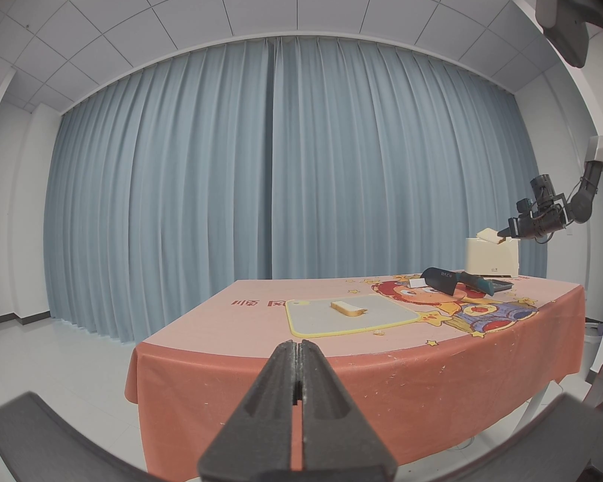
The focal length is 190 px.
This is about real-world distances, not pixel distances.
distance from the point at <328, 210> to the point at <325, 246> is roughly twenty-four centimetres
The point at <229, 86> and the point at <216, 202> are one hundred three centimetres apart.
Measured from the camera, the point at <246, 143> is one hundred twenty-eight centimetres away.
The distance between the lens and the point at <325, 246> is one hundred thirty-two centimetres.
